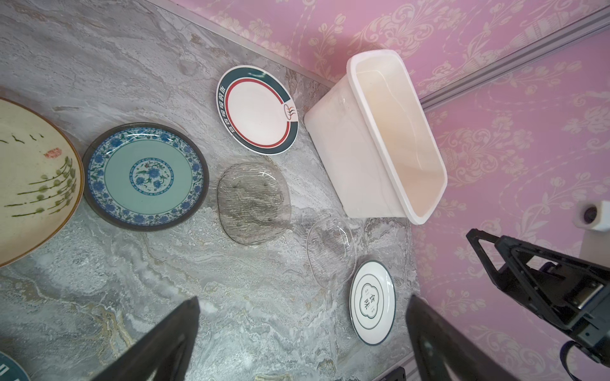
<question>Is the separation between the white plastic bin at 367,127 and the tool tip below 0.2 metres? Write 1 for yes and 0 for no.</question>
<answer>0</answer>
<question>How far away is the white blue-rimmed plate at 255,103 from the hand's fingertips (metres)? Just the number.</question>
<answer>0.432</answer>
